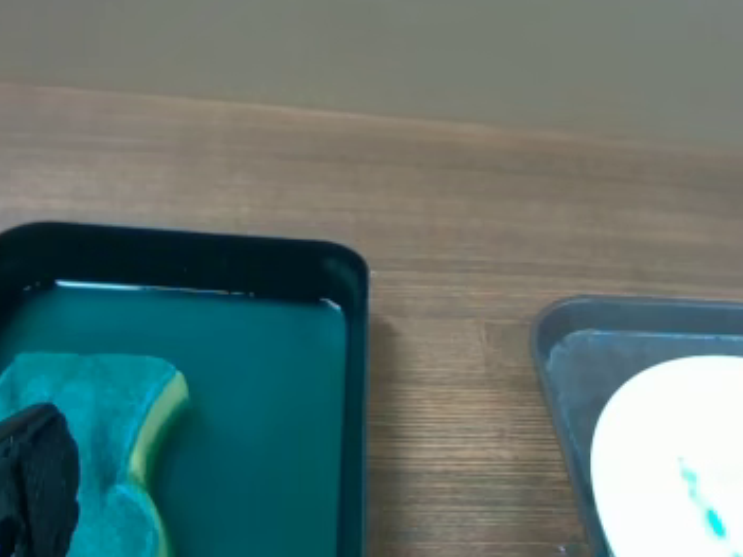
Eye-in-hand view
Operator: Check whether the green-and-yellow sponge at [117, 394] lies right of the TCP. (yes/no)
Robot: No
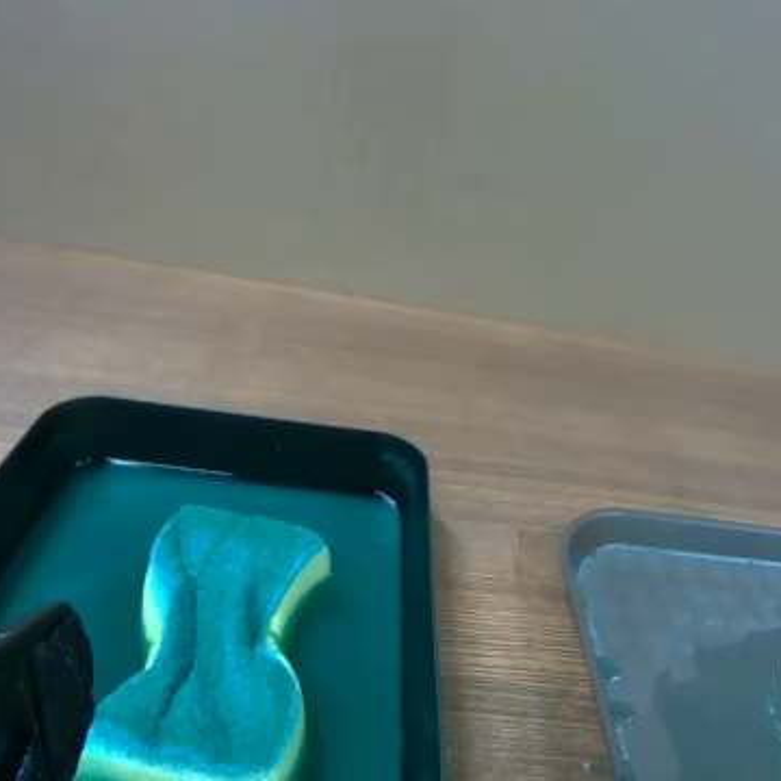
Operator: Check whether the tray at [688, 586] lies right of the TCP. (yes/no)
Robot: Yes
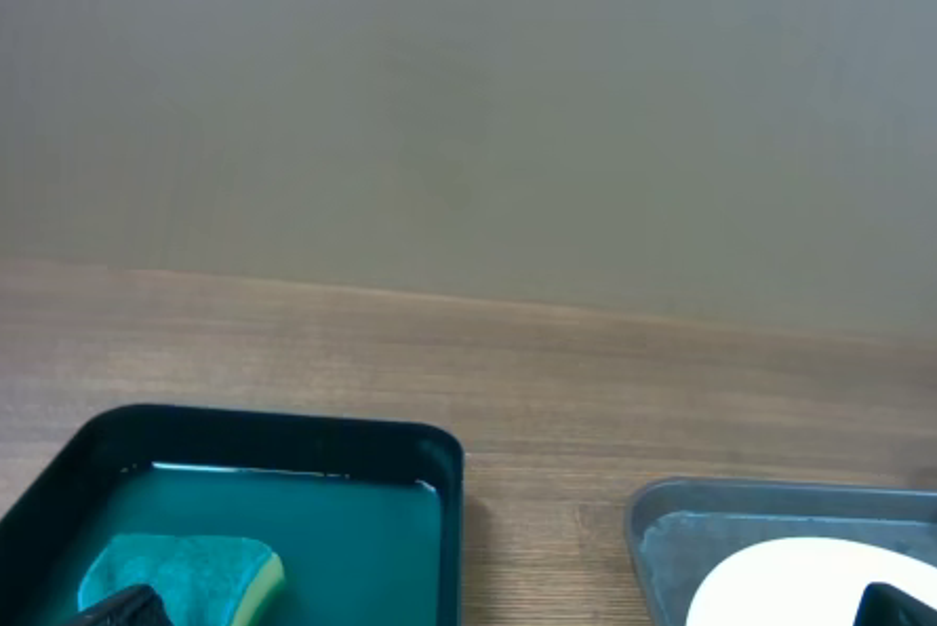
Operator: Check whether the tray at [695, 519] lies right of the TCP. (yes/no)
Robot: Yes
